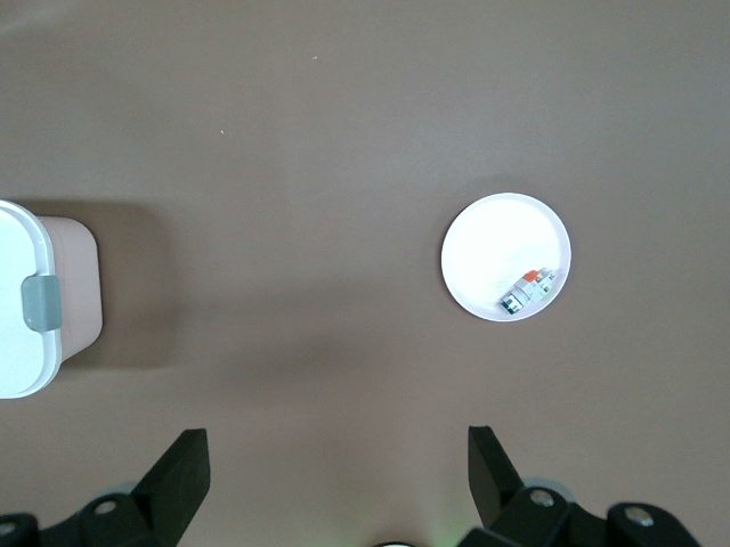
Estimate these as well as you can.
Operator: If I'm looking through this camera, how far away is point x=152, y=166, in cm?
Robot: Around 63.3 centimeters.
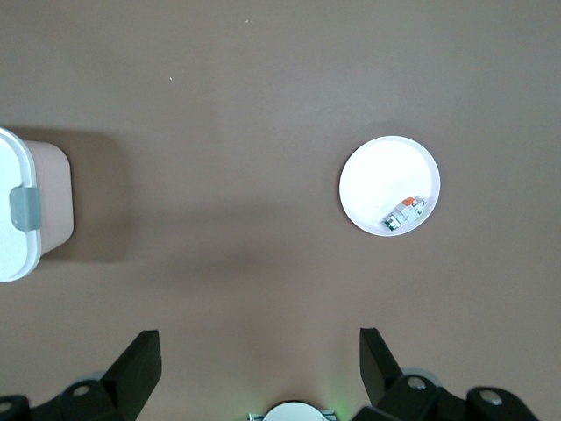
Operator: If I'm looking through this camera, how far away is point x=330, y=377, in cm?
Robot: Around 71.0 centimeters.
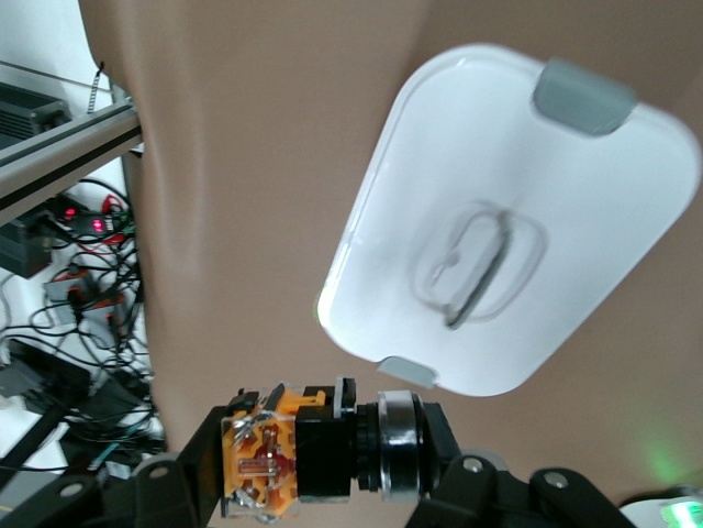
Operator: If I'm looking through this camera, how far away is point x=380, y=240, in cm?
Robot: Around 38.3 centimeters.
